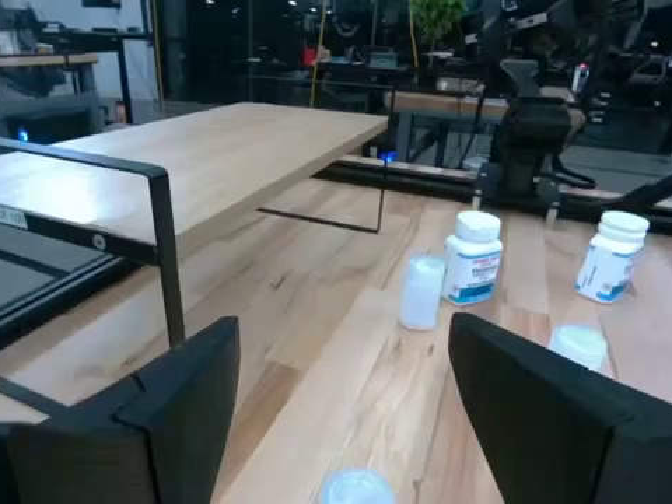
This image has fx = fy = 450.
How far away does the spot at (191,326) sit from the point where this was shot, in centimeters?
The depth is 38.5 cm.
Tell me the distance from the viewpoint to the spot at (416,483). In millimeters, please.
The spot at (416,483) sits about 267 mm away.
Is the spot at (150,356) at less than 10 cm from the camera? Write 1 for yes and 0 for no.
0
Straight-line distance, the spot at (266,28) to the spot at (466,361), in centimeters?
384.6 cm
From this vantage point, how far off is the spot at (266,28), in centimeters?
Somewhere near 347.7 cm.
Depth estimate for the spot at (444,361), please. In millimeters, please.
That's 371 mm.
